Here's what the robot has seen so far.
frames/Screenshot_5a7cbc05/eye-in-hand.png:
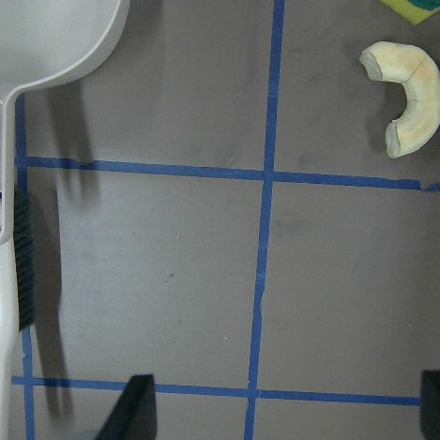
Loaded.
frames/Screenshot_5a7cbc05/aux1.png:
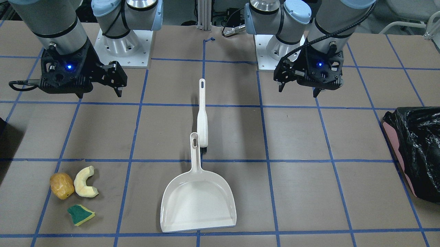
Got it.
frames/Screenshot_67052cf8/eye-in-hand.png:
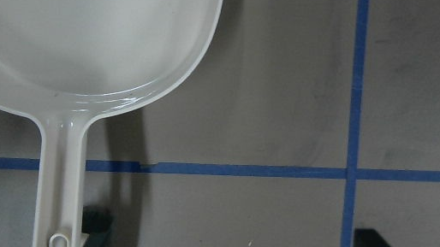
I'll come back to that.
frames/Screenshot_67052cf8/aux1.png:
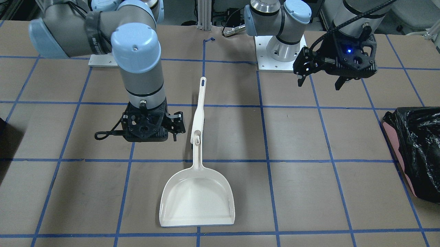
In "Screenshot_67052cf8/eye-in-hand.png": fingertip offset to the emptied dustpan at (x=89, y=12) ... 109 mm left / 112 mm up / 191 mm forward
